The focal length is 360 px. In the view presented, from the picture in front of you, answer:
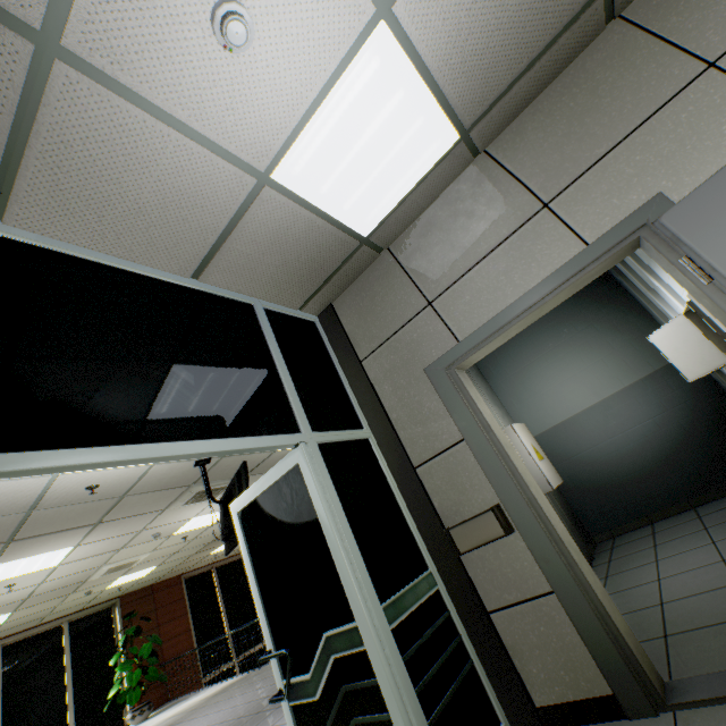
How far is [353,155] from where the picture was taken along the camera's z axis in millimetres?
2277

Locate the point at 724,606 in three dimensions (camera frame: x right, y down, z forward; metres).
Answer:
(2.35, 1.58, 2.36)

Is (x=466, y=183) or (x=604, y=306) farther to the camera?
(x=604, y=306)

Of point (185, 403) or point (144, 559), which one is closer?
point (185, 403)

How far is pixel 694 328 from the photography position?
9.83ft

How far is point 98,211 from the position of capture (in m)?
1.92

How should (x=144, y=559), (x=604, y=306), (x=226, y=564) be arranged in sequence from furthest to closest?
(x=226, y=564) > (x=144, y=559) > (x=604, y=306)

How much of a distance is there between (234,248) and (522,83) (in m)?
2.18

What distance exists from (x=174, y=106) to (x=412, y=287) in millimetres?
1883

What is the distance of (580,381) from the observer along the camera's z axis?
5.40 m

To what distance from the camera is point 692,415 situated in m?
4.62

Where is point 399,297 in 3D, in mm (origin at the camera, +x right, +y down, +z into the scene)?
(305, -540, 3004)

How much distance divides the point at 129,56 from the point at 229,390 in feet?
5.29

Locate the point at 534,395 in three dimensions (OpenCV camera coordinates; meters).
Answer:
(2.72, 0.51, 5.75)

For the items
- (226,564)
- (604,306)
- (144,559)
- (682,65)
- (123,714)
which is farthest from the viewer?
(226,564)

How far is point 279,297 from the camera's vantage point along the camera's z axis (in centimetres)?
308

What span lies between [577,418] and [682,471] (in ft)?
4.23

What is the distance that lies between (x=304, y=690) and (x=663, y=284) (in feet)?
14.3

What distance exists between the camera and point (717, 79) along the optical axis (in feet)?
6.34

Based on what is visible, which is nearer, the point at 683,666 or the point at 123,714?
the point at 683,666

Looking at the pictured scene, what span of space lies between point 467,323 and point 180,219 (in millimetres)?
1981

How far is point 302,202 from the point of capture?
7.93 ft

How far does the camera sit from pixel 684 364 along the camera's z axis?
10.3ft
